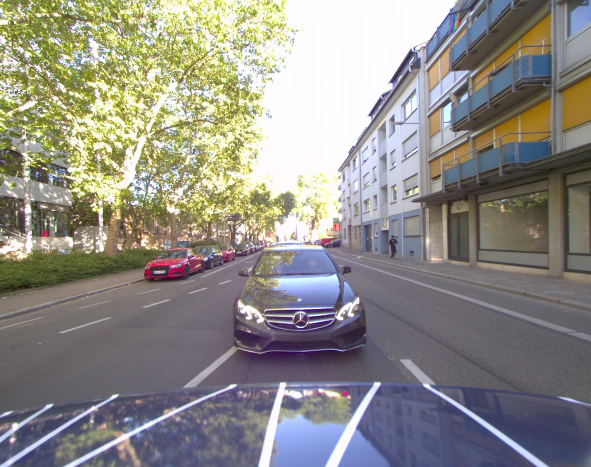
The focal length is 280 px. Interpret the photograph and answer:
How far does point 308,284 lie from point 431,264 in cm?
1426

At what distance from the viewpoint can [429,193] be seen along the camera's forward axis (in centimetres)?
1739

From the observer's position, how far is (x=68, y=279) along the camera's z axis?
34.8 feet

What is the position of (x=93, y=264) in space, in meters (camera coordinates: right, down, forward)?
(-9.63, 1.46, 12.79)

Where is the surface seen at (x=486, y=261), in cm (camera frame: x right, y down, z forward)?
(838, 124, 1266)

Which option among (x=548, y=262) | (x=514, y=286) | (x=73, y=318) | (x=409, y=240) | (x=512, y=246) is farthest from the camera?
(x=409, y=240)

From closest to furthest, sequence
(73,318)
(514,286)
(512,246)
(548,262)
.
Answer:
1. (73,318)
2. (514,286)
3. (548,262)
4. (512,246)

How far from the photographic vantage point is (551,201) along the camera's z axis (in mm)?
9541

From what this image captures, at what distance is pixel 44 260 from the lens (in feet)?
37.2

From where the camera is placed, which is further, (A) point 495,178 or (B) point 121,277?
(B) point 121,277

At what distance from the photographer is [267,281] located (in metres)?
5.64

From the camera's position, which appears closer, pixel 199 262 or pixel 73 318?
pixel 73 318

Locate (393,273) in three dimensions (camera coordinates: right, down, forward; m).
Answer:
(4.86, 1.99, 14.11)

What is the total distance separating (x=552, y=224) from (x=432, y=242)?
7.77 meters

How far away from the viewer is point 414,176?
19.4 metres

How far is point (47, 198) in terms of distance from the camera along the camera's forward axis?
24297 mm

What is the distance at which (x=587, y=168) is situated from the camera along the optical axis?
8.36 m

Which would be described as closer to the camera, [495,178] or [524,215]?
[495,178]

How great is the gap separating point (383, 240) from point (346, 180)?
56.6ft

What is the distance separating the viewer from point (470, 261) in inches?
541

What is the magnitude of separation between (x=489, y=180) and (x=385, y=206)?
14938mm

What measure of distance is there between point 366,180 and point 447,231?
17.1m

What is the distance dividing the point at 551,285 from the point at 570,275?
2.25ft
